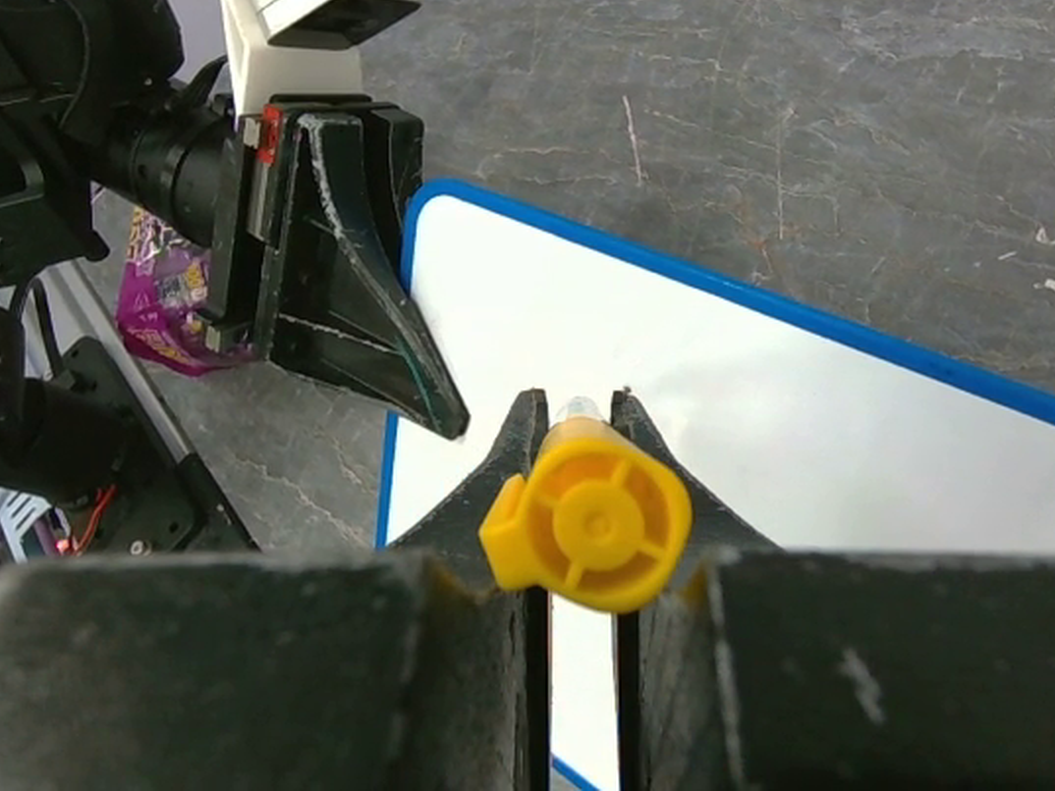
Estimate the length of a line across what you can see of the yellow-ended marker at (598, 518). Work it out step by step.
True span ≈ 1.5 cm
Endpoints: (542, 586), (649, 457)
Span in the image = √((649 − 542)² + (586 − 457)²) = 168 px
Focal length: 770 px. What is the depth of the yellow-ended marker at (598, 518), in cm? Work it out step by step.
Depth = focal length × true span / span in the image = 770 × 1.5 / 168 = 6.9 cm
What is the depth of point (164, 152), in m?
0.290
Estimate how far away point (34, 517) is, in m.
0.485
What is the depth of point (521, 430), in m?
0.127
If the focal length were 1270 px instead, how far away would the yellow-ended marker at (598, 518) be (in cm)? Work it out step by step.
Depth = focal length × true span / span in the image = 1270 × 1.5 / 168 = 11.3 cm
